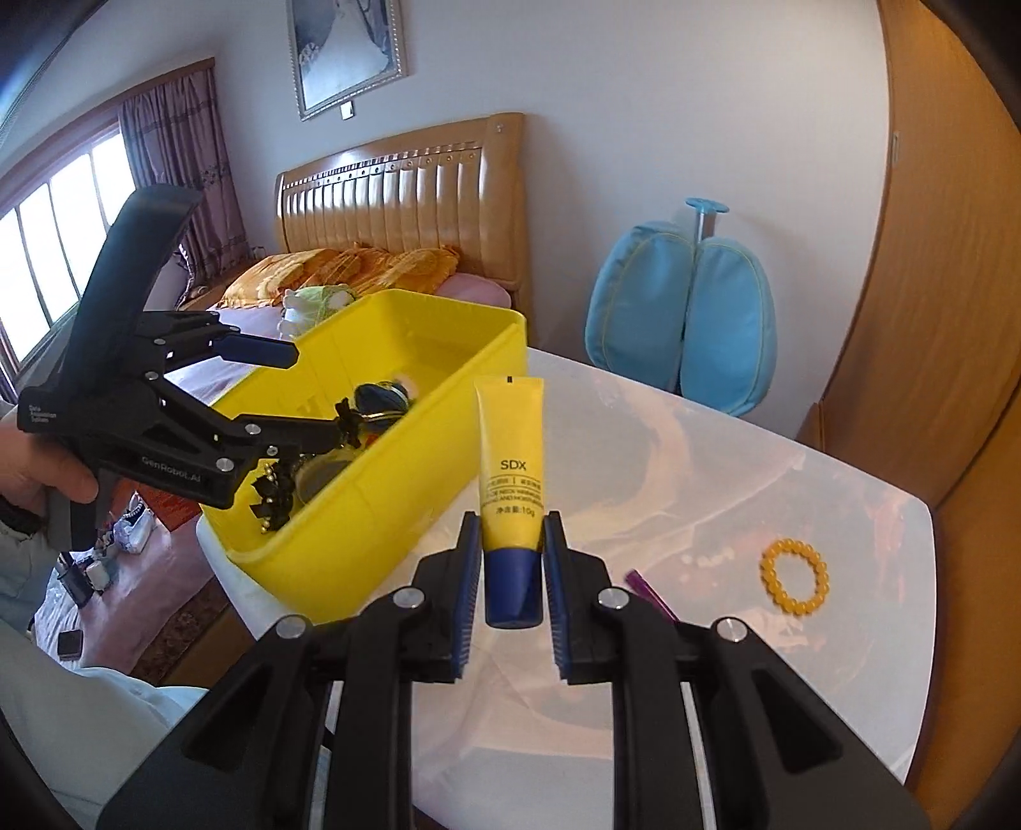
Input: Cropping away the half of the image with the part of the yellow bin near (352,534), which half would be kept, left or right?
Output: Right
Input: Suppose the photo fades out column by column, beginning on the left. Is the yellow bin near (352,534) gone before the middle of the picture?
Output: Yes
